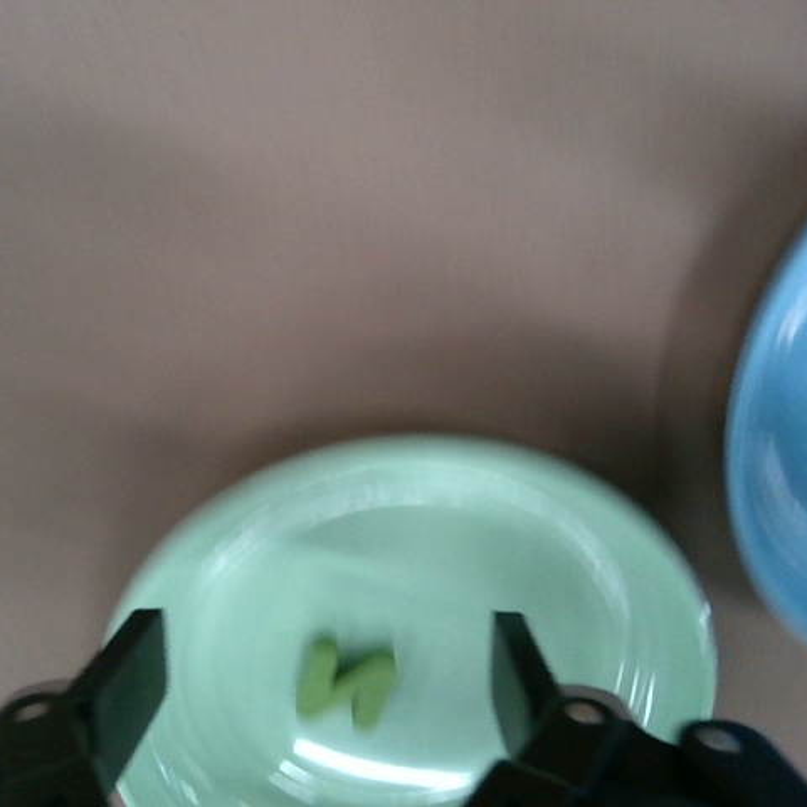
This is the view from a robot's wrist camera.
[INFO] the green plate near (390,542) forward offset from the gripper tips along the gripper's pointing direction: 5 cm
[INFO] the green plate horizontal side vs hand: right
